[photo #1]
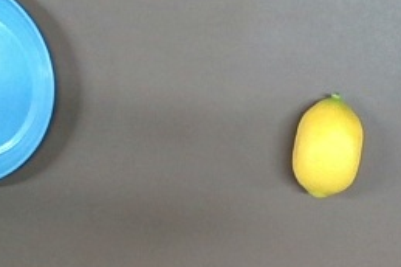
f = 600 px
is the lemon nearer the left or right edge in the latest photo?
right
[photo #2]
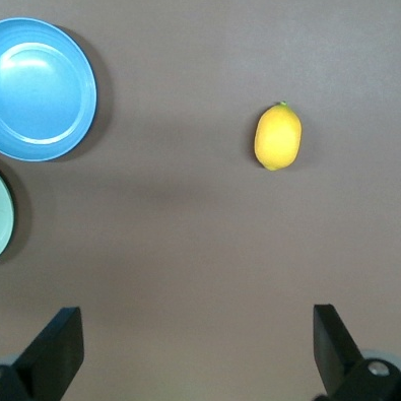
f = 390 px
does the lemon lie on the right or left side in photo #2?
right
